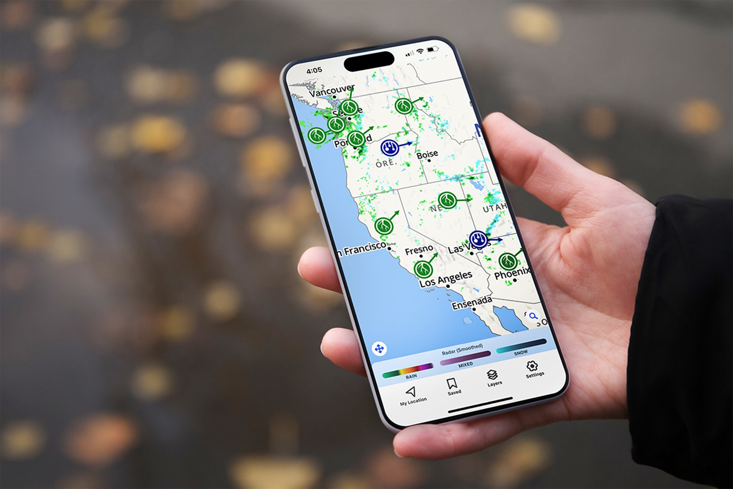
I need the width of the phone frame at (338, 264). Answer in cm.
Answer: 7.4 cm.
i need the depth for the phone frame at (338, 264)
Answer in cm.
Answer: 31.9 cm.
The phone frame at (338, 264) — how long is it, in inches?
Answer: 6.2 in.
